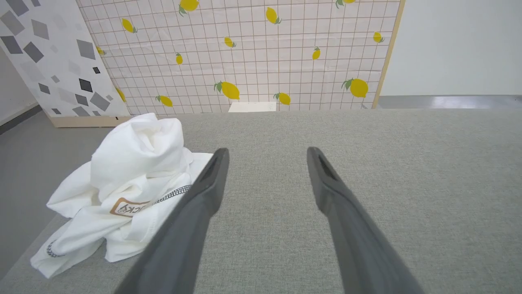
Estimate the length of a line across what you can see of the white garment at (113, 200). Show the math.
True size ≈ 21.7 cm
Edges: (58, 273), (176, 118)
Apparent size = √((176 - 58)² + (273 - 118)²) = 195 px
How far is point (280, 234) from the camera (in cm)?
21.6
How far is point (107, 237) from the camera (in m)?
0.197
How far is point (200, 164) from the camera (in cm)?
30.7
